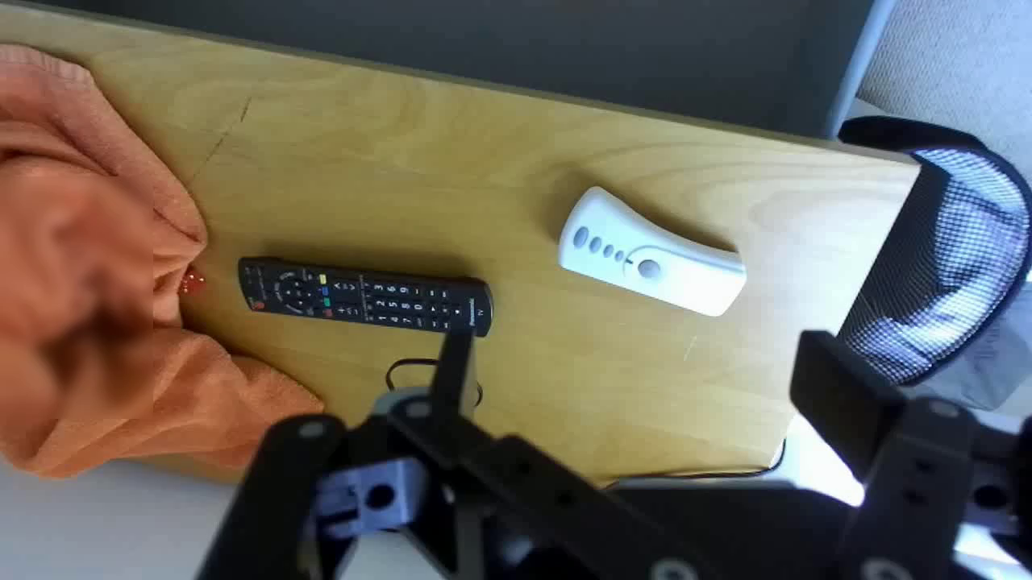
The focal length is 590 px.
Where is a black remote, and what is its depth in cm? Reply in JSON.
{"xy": [368, 296], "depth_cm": 47.4}
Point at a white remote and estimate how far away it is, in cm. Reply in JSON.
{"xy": [681, 266], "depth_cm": 40.5}
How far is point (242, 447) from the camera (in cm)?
59.6
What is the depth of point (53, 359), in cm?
48.2
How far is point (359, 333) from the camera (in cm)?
52.9
